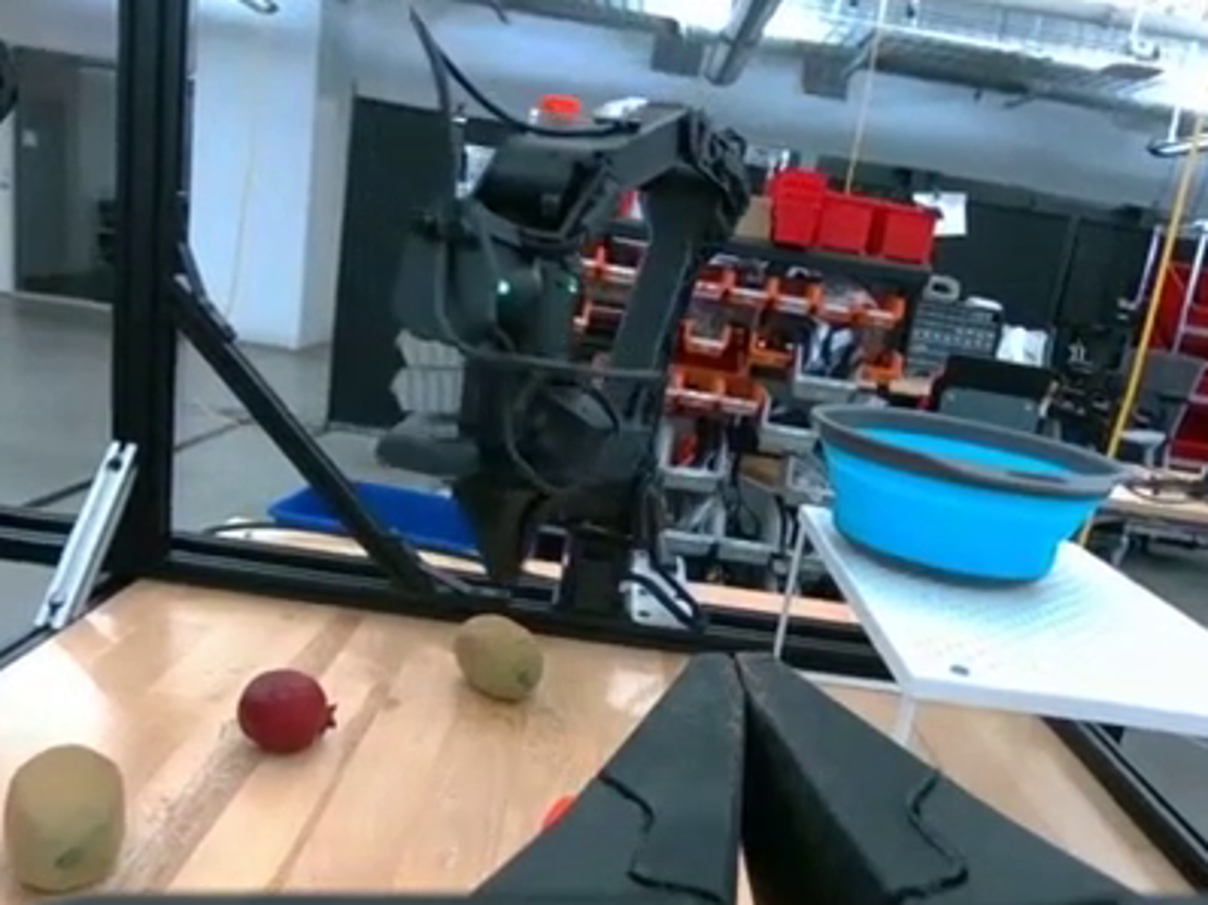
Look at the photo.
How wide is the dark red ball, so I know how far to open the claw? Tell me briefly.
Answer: The dark red ball: about 4.7 cm.
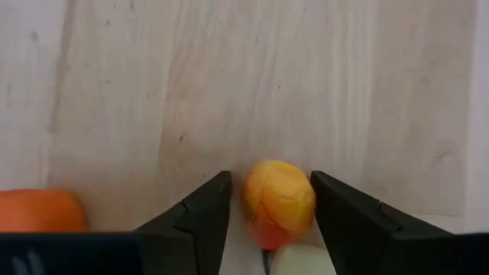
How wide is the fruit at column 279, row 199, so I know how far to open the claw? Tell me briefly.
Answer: The fruit at column 279, row 199: about 2.6 cm.
